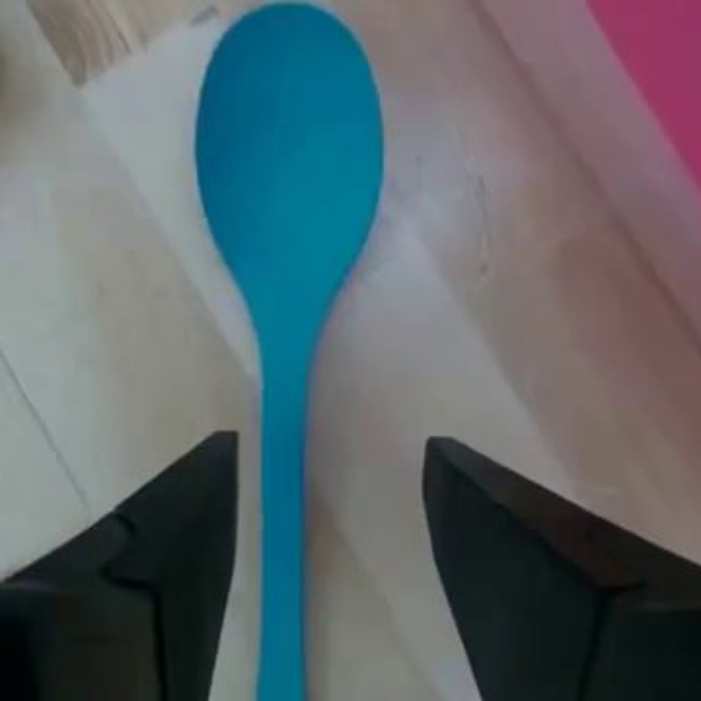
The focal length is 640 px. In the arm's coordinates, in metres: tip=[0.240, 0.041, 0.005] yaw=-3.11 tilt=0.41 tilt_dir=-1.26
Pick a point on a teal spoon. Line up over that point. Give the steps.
Teal spoon: pixel (289, 119)
Spot straight below the gripper: (341, 448)
Gap right in the image ≈ -0.010 m
Gap up in the image ≈ 0.066 m
Image right, in the arm's axes = (cos(yaw), sin(yaw)) = (cos(-3.11), sin(-3.11)) = (-1.000, -0.032)
Image up, in the arm's axes = (-sin(yaw), cos(yaw)) = (0.032, -1.000)
Move = gap right × image right + gap up × image up = -0.010 × (-1.000, -0.032) + 0.066 × (0.032, -1.000) = (0.012, -0.066) m
New position = tip + move = (0.240, 0.041) + (0.012, -0.066) = (0.252, -0.025) m
Distance to move = √(0.012² + (-0.066)²) = 0.067 m
Already lined up (within 0.02 m)? 0.067 ≥ 0.02, so no
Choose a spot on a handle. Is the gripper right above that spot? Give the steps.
Handle: pixel (285, 361)
Spot straight below the gripper: (341, 448)
Gap right in the image ≈ -0.011 m
Gap up in the image ≈ 0.018 m
Image right, in the arm's axes = (cos(yaw), sin(yaw)) = (cos(-3.11), sin(-3.11)) = (-1.000, -0.032)
Image up, in the arm's axes = (-sin(yaw), cos(yaw)) = (0.032, -1.000)
Move = gap right × image right + gap up × image up = -0.011 × (-1.000, -0.032) + 0.018 × (0.032, -1.000) = (0.012, -0.018) m
New position = tip + move = (0.240, 0.041) + (0.012, -0.018) = (0.252, 0.023) m
Distance to move = √(0.012² + (-0.018)²) = 0.022 m
Lined up (within 0.02 m)? 0.022 ≥ 0.02, so no
